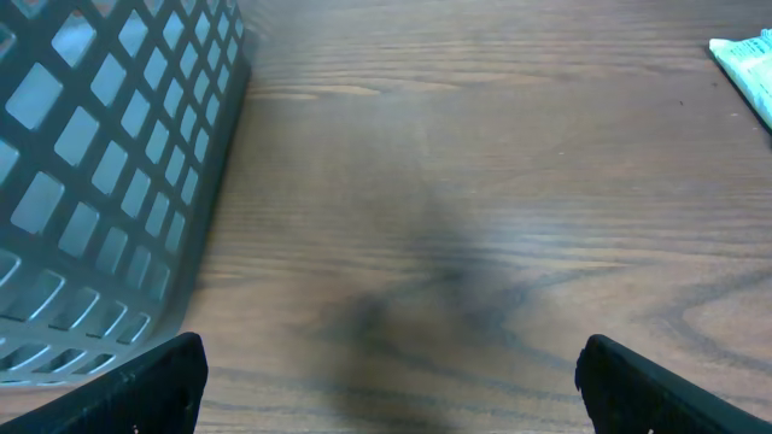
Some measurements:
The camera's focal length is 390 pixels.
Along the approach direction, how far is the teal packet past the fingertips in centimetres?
Roughly 28.5 centimetres.
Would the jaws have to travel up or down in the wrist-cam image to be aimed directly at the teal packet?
Up.
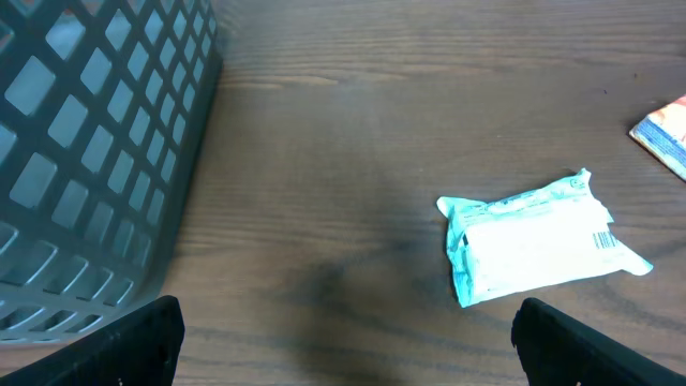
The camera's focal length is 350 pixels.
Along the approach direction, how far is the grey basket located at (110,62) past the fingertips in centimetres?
Roughly 14.1 centimetres.
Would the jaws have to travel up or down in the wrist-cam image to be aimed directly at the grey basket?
Up.
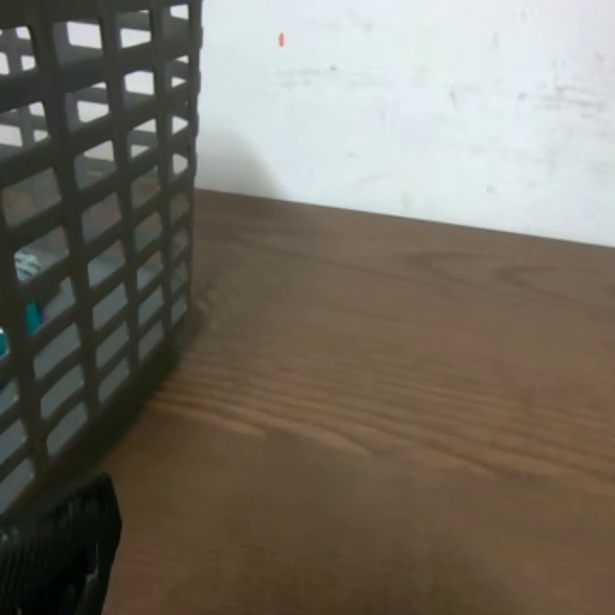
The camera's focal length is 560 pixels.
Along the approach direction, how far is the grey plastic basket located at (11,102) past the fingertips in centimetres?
Roughly 10.3 centimetres.
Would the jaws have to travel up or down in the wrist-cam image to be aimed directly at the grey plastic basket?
Up.
